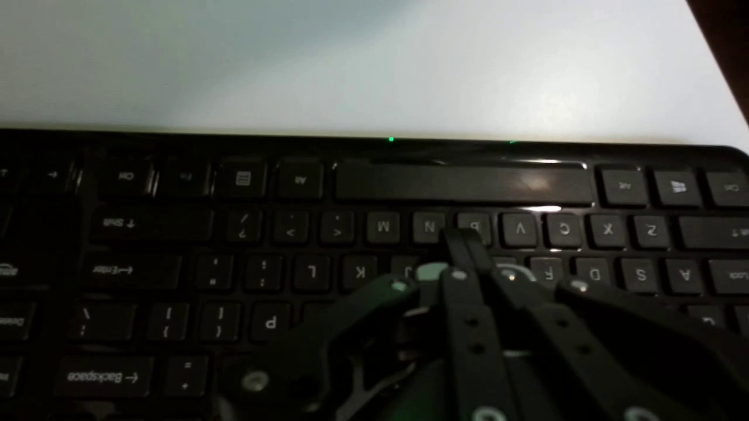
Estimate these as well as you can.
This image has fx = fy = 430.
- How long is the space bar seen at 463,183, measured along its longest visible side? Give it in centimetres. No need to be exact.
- Approximately 11 centimetres.
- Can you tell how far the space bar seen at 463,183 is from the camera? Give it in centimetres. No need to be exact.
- Roughly 19 centimetres.
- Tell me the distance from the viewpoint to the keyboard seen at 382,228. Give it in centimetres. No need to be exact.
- The keyboard seen at 382,228 sits about 18 centimetres away.
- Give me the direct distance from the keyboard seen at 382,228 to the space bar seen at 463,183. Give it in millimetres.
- Best guess: 40 millimetres.
